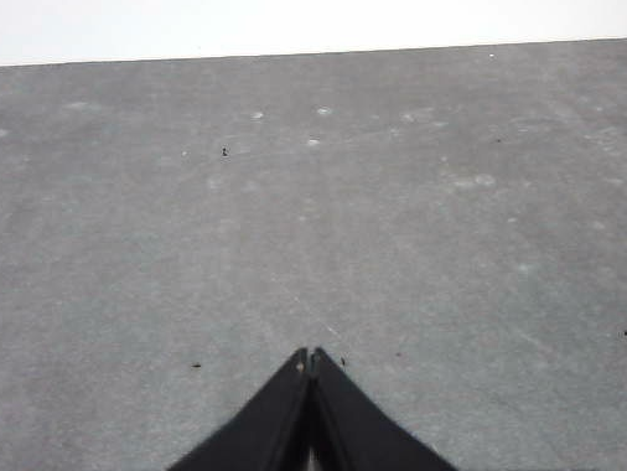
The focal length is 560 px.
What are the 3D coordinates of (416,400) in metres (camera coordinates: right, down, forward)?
(0.047, 0.075, 0.252)

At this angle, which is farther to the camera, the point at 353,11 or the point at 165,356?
the point at 353,11

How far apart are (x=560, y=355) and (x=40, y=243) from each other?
0.31 m

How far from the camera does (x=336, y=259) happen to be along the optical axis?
34.4 centimetres

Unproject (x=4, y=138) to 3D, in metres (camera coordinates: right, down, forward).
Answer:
(-0.275, -0.086, 0.504)

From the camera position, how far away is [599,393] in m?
0.26

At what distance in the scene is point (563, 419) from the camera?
0.24 metres

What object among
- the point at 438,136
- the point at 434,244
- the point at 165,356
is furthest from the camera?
the point at 438,136

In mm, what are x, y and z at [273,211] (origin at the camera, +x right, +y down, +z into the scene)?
(-28, -17, 393)

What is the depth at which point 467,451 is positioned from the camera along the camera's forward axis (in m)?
0.23

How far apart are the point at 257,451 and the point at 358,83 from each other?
0.56 m

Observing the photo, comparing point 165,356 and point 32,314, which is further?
point 32,314

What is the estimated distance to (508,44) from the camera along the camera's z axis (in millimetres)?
719

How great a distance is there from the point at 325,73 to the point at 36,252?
15.44 inches

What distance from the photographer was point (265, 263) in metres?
0.34

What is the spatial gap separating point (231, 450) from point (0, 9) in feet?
2.36

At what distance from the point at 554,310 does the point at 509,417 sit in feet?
0.27

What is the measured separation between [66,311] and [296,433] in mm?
241

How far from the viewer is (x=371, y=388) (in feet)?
0.85

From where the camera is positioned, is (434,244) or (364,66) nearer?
(434,244)

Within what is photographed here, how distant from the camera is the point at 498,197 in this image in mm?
404

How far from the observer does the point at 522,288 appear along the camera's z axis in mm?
319

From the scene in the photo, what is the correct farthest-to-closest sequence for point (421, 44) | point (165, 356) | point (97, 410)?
1. point (421, 44)
2. point (165, 356)
3. point (97, 410)
